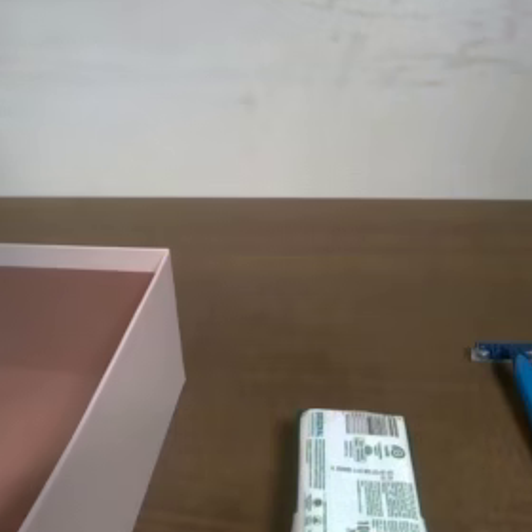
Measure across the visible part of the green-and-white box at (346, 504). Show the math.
True size ~ 5.1 cm
Endpoints: (297, 501), (418, 509)
Size in pixels = sqrt((418 - 297)**2 + (509 - 501)**2) = 121 px
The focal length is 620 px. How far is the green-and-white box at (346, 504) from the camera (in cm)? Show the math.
Distance from the camera = focal length * true size / size in pixels = 620 * 5.1 / 121 = 26.1 cm
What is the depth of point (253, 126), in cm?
60.0
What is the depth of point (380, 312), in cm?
44.0
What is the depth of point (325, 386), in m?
0.374
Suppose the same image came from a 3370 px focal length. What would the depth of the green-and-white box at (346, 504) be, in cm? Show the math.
Distance from the camera = focal length * true size / size in pixels = 3370 * 5.1 / 121 = 142.0 cm
